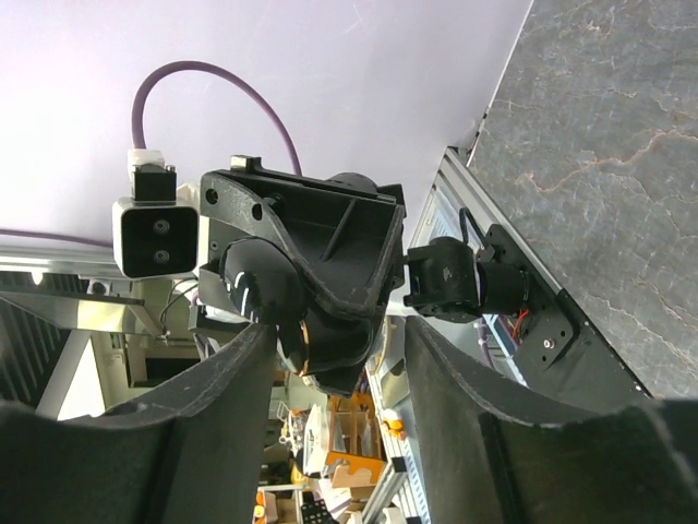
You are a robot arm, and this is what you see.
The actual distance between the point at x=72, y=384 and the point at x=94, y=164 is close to 183.2 in.
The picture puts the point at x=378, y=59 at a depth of 24.6 in.
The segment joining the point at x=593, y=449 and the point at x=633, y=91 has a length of 18.0 in.
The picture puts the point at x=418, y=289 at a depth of 18.2 in.
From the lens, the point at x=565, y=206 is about 18.2 in away.
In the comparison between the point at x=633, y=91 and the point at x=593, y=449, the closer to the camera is the point at x=593, y=449.
